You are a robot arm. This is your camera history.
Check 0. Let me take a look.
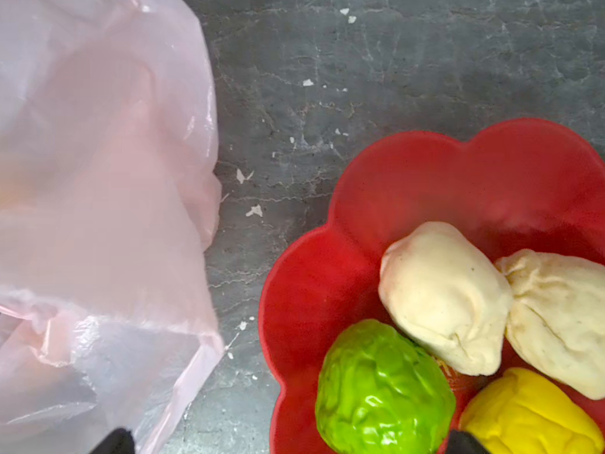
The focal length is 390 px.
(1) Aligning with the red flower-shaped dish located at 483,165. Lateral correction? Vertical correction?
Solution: right 0.116 meters; up 0.012 meters
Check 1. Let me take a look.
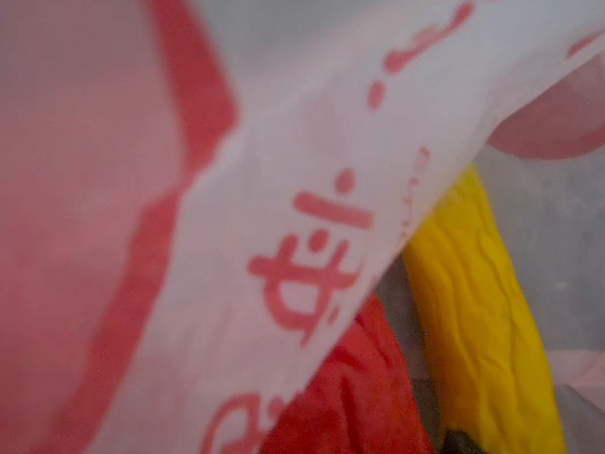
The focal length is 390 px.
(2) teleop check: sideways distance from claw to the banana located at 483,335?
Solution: right 0.049 meters
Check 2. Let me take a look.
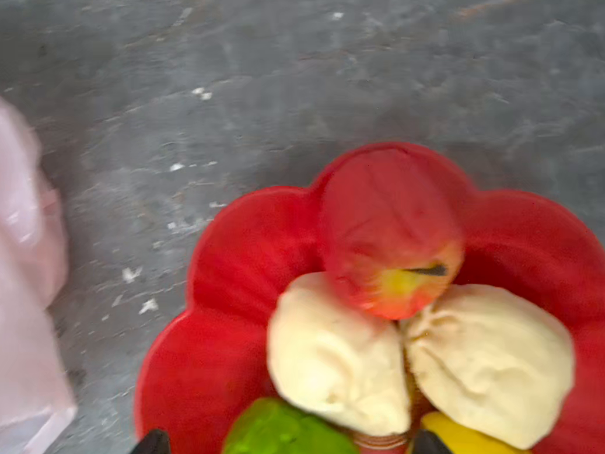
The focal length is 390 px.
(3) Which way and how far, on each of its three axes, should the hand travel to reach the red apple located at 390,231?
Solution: right 0.043 meters; up 0.010 meters; forward 0.085 meters
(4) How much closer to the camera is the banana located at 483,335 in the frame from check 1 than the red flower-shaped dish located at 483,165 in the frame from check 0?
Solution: 0.134 meters
